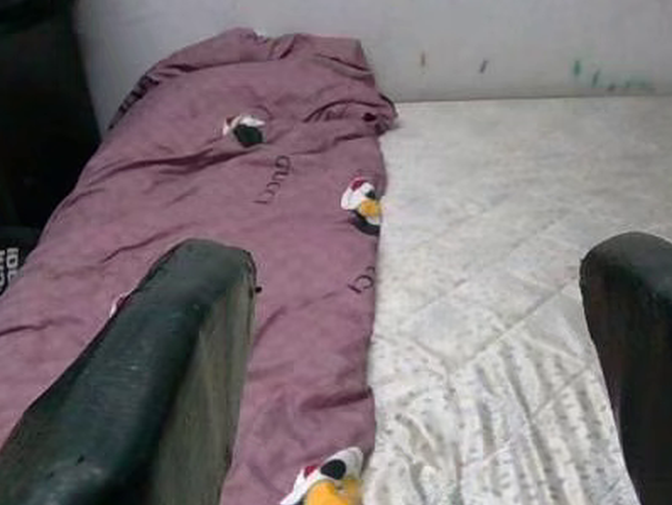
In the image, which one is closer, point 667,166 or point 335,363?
point 335,363

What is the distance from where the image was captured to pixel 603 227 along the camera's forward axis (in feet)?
2.927

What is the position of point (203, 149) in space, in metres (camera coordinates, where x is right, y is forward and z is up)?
(-0.200, 1.058, 0.158)

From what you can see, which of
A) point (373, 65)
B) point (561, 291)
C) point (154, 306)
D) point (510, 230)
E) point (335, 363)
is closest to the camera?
point (154, 306)

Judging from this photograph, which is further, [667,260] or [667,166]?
[667,166]

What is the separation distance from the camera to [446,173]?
1.056 m

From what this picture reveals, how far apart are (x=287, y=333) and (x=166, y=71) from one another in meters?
0.723

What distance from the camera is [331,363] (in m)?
0.672

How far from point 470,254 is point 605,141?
1.407ft

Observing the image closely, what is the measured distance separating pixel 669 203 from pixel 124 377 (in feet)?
3.266

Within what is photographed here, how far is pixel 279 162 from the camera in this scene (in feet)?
3.394

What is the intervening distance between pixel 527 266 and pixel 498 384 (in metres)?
0.212

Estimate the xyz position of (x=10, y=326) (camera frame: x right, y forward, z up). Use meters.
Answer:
(-0.357, 0.788, -0.081)

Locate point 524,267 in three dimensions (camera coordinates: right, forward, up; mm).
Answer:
(230, 828, -18)

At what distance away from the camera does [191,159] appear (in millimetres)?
1047

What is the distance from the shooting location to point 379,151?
3.551 feet

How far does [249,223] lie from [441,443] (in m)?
0.419

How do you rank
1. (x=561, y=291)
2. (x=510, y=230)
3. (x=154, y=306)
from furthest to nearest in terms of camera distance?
(x=510, y=230)
(x=561, y=291)
(x=154, y=306)

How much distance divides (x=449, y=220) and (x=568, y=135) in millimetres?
355

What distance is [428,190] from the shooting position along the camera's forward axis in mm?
1011

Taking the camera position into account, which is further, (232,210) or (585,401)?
(232,210)

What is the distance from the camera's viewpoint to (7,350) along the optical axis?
756mm

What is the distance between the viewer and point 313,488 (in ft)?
1.774
